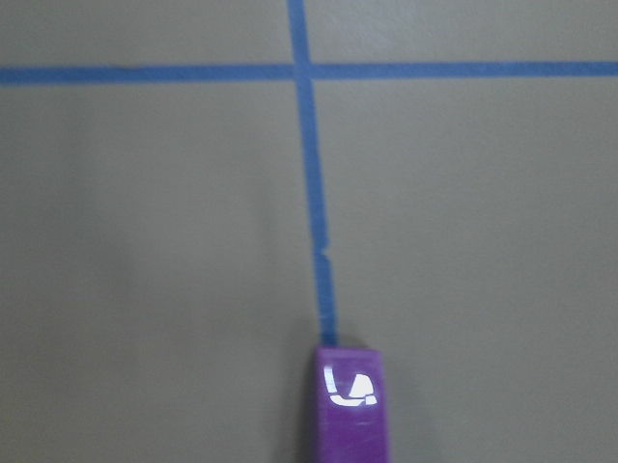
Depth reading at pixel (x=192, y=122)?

9.5 inches

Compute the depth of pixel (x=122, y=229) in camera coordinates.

9.1 inches

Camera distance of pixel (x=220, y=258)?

9.2 inches

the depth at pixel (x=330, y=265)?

9.5 inches

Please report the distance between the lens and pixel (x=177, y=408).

8.9 inches

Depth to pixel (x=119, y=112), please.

9.4 inches

